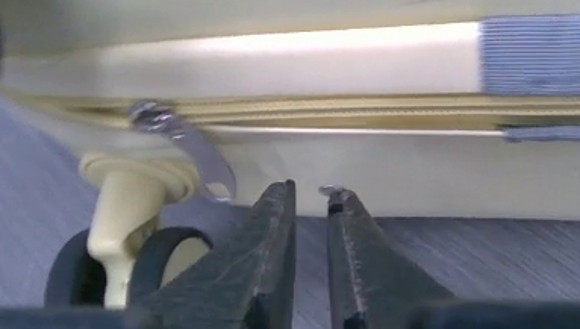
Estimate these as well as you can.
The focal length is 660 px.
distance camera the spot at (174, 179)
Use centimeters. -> approx. 24.4 cm
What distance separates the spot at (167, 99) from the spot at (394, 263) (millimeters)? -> approx. 110 mm
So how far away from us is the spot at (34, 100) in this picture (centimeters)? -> approx. 20.8 cm
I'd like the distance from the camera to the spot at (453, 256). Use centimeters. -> approx. 28.4 cm
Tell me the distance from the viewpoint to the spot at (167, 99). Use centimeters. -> approx. 19.1 cm
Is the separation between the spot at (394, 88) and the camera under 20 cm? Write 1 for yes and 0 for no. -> 1
